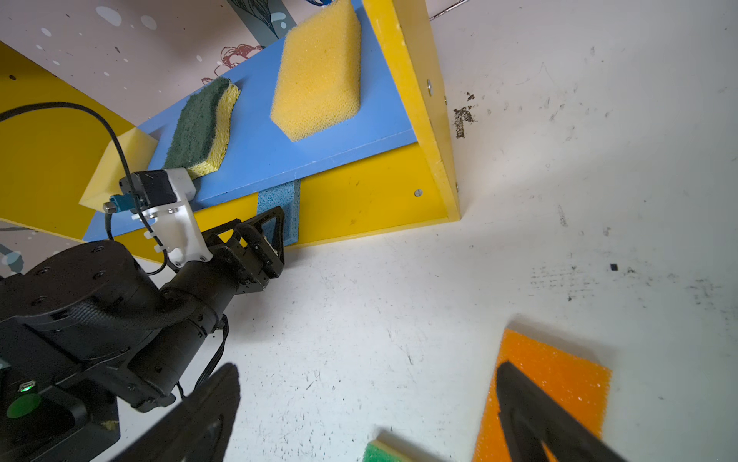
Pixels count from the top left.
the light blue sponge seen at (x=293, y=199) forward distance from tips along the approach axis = 29.7 cm.
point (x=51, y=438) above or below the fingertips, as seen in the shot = Below.
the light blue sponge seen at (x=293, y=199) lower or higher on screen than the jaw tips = Higher.
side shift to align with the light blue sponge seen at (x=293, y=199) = Left 11.2 cm.
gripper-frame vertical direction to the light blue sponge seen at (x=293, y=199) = Down.
